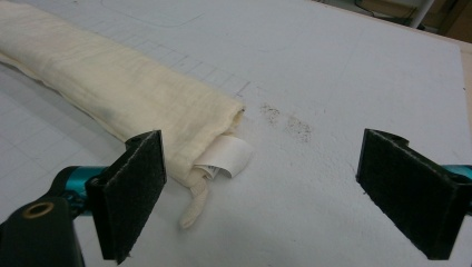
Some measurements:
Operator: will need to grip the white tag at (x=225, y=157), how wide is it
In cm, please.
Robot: Approximately 3.6 cm.
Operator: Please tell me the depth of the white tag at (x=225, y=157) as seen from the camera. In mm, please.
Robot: Approximately 161 mm.
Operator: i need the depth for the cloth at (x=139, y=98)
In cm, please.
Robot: Approximately 18.3 cm.
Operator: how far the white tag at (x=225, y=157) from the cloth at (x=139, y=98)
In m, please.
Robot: Approximately 0.081 m.
